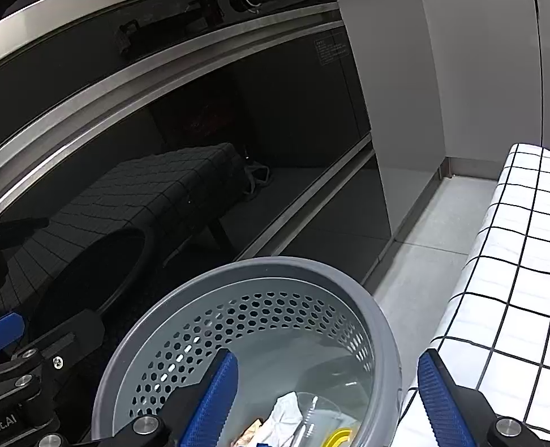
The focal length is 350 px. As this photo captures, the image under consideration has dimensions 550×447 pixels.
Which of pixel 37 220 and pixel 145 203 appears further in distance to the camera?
pixel 145 203

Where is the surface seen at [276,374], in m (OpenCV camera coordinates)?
(-0.002, 0.189, 0.412)

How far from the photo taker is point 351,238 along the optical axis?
70.9 centimetres

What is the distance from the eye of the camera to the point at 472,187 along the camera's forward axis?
1.07 metres

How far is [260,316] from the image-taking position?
14.43 inches

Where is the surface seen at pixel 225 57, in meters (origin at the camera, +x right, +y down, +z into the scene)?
(-0.071, -0.219, 0.422)

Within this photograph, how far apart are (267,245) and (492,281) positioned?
34.2cm

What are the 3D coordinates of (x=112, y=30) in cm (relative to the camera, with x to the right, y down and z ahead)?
(-18.1, -21.2, 30.6)

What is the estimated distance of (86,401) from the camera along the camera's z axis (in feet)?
1.08

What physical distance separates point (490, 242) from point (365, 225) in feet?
1.54

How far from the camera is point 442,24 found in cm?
85.4

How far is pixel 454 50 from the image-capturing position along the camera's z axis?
882mm

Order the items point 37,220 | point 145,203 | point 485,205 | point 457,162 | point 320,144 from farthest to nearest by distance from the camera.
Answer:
point 457,162, point 485,205, point 320,144, point 145,203, point 37,220

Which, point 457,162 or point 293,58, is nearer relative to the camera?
point 293,58

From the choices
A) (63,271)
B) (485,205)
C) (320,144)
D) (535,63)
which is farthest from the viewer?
(485,205)

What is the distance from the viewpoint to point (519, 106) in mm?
839

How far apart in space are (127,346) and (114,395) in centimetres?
5.1

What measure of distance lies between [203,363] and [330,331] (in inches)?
6.12

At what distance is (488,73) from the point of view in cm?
85.3

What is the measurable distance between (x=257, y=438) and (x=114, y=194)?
0.34m

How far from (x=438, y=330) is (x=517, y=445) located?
201 mm

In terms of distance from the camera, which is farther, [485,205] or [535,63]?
[485,205]

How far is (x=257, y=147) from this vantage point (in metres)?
0.49
